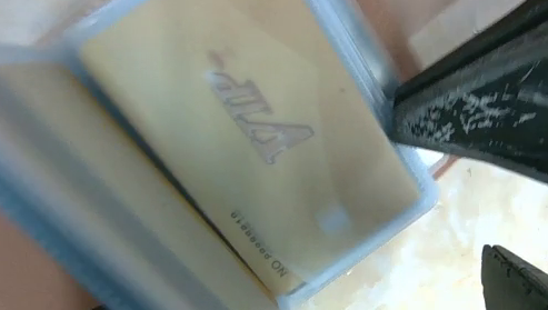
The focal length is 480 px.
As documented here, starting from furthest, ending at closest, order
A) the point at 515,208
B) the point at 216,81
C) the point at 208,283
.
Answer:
the point at 515,208 → the point at 216,81 → the point at 208,283

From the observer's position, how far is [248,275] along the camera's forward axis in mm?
138

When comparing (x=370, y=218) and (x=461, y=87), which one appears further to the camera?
(x=370, y=218)

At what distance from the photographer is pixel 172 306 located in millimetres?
87

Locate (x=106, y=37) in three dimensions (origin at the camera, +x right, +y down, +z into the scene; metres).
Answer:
(-0.039, -0.027, 0.123)

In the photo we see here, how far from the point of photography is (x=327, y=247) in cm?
14.1

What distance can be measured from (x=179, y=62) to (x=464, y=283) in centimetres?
15.4

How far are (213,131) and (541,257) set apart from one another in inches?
7.27

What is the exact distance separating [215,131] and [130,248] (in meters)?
0.048

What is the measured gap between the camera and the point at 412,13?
0.177 metres

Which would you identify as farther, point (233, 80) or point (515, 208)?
point (515, 208)

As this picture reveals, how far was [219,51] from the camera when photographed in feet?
0.415

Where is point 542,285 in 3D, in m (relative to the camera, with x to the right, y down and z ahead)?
(0.060, 0.029, 0.098)

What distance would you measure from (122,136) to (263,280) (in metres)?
0.055

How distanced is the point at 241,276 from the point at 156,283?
0.047m

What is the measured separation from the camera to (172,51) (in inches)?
4.94

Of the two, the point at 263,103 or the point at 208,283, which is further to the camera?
the point at 263,103

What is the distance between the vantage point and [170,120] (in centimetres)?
12.8

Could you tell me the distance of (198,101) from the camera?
0.421ft

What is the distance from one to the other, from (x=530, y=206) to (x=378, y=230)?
115 mm

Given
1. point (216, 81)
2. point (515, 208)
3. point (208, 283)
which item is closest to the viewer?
point (208, 283)

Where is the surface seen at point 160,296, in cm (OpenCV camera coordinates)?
(-1.9, 2.4, 8.5)

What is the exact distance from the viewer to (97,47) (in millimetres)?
123
